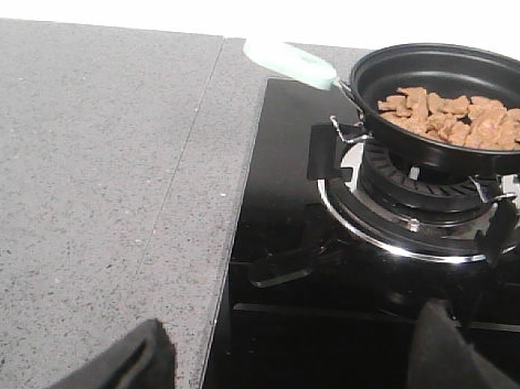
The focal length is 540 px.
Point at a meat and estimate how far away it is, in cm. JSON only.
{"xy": [476, 121], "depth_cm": 39.4}
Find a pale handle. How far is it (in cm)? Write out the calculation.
Position in the image: (285, 60)
Opposite edges: (246, 43), (336, 79)
Span in pixels = √((336 - 246)² + (79 - 43)²) = 97 px
Actual span ≈ 6.4 cm
Distance = focal length × actual span / span in pixels = 540 × 6.4 / 97 = 35.6 cm
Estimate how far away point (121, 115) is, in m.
0.512
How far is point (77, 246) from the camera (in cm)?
38.4
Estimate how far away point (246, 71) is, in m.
0.590
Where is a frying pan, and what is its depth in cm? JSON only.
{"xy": [449, 71], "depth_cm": 45.8}
